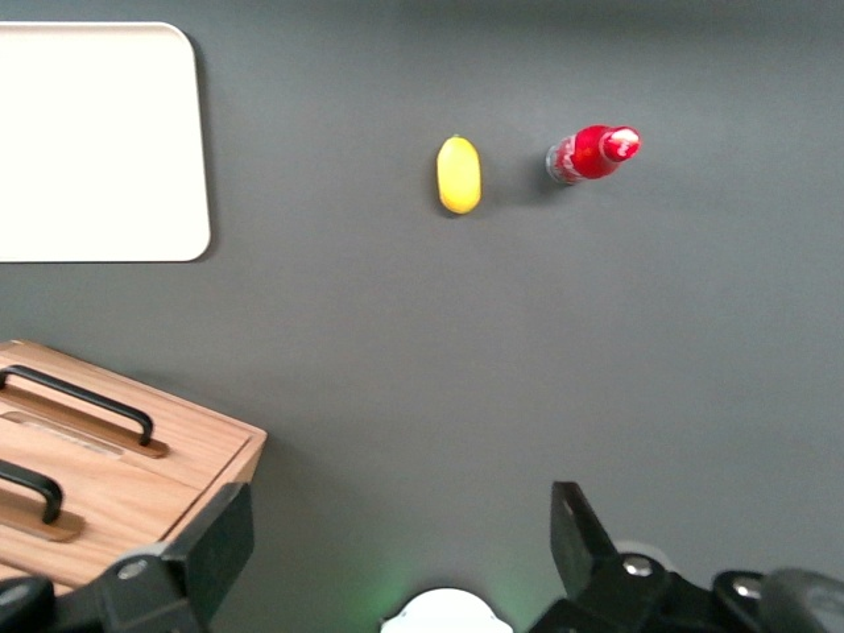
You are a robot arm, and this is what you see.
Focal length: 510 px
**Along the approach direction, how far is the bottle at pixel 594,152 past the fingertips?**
12.7 in

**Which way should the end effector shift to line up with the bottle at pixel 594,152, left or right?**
right

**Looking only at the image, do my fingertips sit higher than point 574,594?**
yes

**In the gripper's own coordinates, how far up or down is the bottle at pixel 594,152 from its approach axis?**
up by 6.4 in

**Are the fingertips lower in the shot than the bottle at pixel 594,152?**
yes

